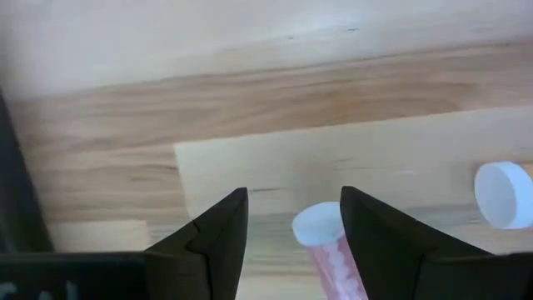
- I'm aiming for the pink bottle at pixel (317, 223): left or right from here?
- Right
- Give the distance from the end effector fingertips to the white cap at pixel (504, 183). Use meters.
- Around 0.081 meters
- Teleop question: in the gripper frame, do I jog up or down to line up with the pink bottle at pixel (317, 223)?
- Down
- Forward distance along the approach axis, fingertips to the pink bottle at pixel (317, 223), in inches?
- Around 0.8 inches
